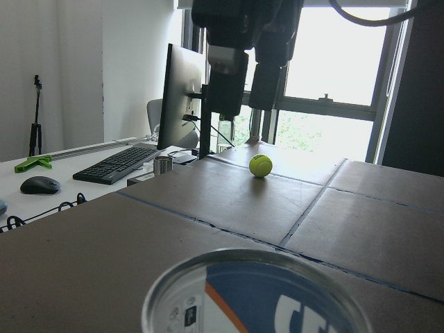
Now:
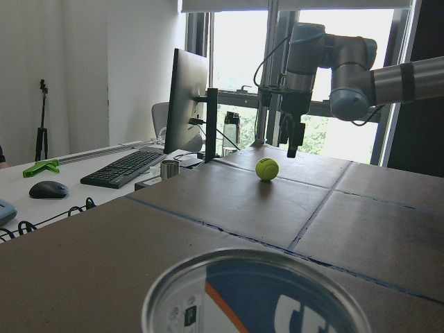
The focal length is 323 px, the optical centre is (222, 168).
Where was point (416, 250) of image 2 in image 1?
[407, 247]
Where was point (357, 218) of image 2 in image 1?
[349, 215]
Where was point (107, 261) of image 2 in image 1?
[96, 256]
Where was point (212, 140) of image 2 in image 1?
[206, 137]
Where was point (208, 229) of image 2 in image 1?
[199, 225]
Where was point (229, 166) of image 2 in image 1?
[223, 162]
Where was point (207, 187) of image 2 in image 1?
[200, 183]
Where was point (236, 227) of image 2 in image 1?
[228, 223]
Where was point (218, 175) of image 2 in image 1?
[211, 172]
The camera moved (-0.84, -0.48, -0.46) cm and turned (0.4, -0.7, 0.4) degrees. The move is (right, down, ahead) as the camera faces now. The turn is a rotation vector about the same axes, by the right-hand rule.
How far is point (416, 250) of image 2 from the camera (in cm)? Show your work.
Same point in image 1: (407, 247)
Lens distortion: small
Without the rotation = (407, 247) rotated by (-0.4, 0.7, -0.4) degrees = (413, 249)
Parallax in x = 413 - 416 = -3 px, too small to triangulate
Depth: about 61.0 cm
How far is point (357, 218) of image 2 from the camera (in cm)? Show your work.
Same point in image 1: (349, 215)
Lens distortion: small
Without the rotation = (349, 215) rotated by (-0.4, 0.7, -0.4) degrees = (354, 217)
Parallax in x = 354 - 357 = -3 px, too small to triangulate
Depth: about 73.1 cm
